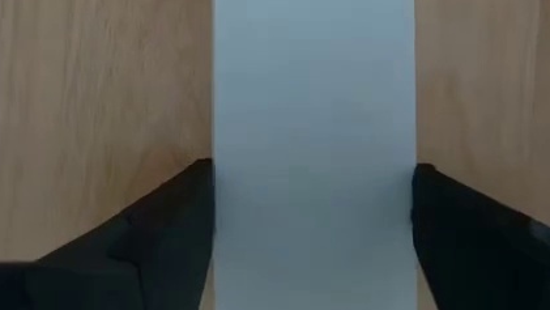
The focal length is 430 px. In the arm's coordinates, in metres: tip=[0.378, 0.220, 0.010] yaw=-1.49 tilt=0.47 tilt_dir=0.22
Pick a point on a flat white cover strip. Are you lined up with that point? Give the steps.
Flat white cover strip: at (312, 68)
Where the gripper would land: (311, 181)
Error right in the image ≈ 0.001 m
Error up in the image ≈ 0.027 m
Image right, in the arm's axes = (cos(yaw), sin(yaw)) = (cos(-1.49), sin(-1.49)) = (0.081, -0.997)
Image up, in the arm's axes = (-sin(yaw), cos(yaw)) = (0.997, 0.081)
Move = error right × image right + error up × image up = 0.001 × (0.081, -0.997) + 0.027 × (0.997, 0.081) = (0.027, 0.001) m
Target = tip + move = (0.378, 0.220) + (0.027, 0.001) = (0.405, 0.221) m
Distance to move = √(0.027² + 0.001²) = 0.027 m
Lined up (within 0.02 m)? 0.027 ≥ 0.02, so no
